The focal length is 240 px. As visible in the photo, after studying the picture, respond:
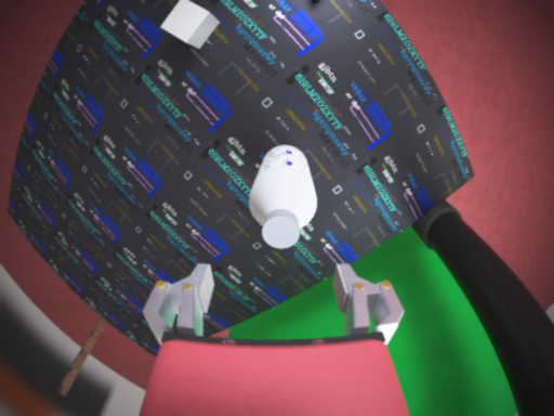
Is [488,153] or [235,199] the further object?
[488,153]

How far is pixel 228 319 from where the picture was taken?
0.516 meters

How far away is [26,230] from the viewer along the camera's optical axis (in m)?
0.459

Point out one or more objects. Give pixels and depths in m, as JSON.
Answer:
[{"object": "block", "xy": [190, 23], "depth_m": 0.227}, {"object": "bottle", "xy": [282, 196], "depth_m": 0.210}]

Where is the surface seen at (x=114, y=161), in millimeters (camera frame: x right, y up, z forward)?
(-291, 82, 361)

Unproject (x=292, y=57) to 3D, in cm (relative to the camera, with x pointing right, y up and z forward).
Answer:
(2.1, 20.3, 28.6)

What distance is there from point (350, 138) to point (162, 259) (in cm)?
41.2

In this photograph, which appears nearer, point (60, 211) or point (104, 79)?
point (104, 79)

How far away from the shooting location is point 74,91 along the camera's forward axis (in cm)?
30.1

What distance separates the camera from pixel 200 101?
0.317 metres

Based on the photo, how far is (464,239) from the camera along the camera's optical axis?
283 millimetres

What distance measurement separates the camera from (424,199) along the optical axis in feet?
1.201

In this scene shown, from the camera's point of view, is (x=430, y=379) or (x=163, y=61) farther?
(x=430, y=379)

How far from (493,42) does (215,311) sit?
189.5 cm

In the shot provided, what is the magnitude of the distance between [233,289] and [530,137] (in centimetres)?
206.4

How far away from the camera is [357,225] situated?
1.291 ft

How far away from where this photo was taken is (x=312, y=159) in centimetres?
34.9

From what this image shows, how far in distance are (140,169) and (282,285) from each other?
34.0 centimetres
